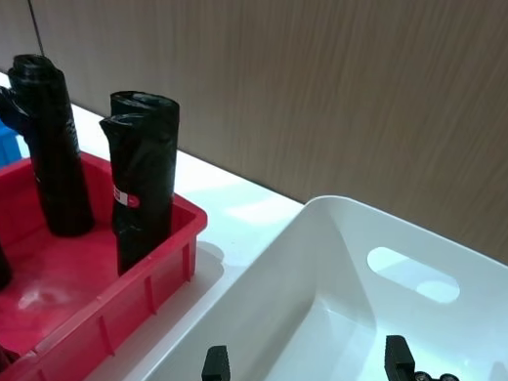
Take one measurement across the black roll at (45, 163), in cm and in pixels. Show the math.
Actual size ≈ 15.8 cm
Endpoints: (19, 56), (64, 235)
Size in pixels = √((64 - 19)² + (235 - 56)²) = 185 px
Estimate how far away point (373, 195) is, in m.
0.441
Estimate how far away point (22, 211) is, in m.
0.349
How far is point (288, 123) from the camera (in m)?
0.439
